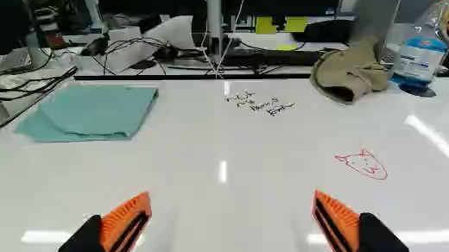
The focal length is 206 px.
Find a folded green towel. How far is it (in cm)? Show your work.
Pixel: (91, 112)
Edges: (31, 113), (148, 113)
Span in pixels = 148 - 31 = 117 px
Real span ≈ 26.5 cm
Depth = focal length * real span / span in pixels = 206 * 26.5 / 117 = 46.7 cm
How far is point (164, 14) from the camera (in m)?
0.674
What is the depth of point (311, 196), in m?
0.295
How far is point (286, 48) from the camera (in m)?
0.873
